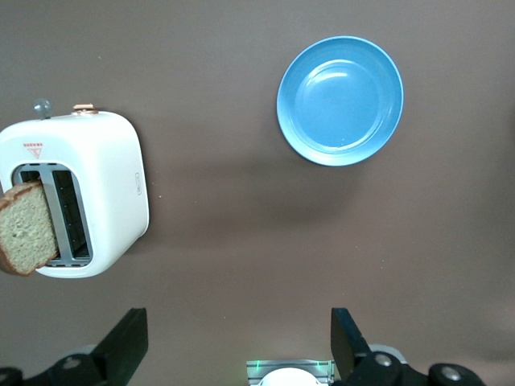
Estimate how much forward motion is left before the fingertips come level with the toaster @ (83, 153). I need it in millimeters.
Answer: 233 millimeters
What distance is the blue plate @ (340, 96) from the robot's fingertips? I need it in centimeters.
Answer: 43 centimeters
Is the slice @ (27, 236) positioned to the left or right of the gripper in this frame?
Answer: Left
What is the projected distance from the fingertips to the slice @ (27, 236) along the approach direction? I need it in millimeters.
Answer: 221 millimeters
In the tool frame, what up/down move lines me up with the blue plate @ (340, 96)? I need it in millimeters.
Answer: Up by 193 millimeters
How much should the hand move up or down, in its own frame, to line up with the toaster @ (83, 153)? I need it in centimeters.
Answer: Up by 10 centimeters
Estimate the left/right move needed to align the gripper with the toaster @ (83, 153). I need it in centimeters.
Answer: Left by 21 centimeters
